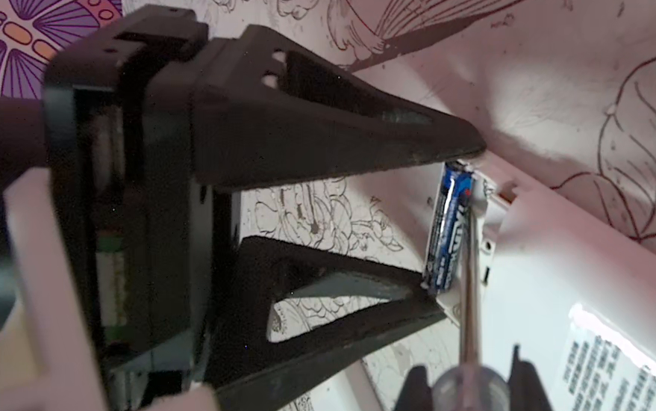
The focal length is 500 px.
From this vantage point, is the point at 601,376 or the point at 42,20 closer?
the point at 601,376

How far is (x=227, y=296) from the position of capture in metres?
0.185

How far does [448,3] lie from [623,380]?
114 millimetres

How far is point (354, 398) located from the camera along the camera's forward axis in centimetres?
24.4

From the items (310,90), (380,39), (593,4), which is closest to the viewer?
(593,4)

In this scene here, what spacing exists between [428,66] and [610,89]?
2.84 inches

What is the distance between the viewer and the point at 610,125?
114 millimetres

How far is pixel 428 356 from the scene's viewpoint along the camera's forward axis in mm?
204

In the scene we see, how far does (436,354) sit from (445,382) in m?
0.112

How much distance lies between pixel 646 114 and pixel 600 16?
0.026 m

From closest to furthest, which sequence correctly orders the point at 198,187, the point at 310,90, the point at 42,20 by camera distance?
the point at 198,187, the point at 310,90, the point at 42,20

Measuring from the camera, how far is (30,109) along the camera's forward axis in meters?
0.154

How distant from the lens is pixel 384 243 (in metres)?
0.217

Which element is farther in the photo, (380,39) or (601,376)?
(380,39)

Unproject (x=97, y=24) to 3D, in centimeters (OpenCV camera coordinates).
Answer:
(-23.7, -18.7, 60.5)

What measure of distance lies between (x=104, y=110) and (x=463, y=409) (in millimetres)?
94

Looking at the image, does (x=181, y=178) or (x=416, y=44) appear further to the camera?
(x=416, y=44)

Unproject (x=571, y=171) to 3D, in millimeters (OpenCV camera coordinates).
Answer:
(66, -8, 128)

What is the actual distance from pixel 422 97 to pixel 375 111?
0.027 m

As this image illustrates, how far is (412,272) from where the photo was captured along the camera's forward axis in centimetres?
18.9

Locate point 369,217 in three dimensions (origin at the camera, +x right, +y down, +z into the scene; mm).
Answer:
(19, 4, 223)

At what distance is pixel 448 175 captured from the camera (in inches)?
6.28

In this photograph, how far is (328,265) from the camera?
195mm
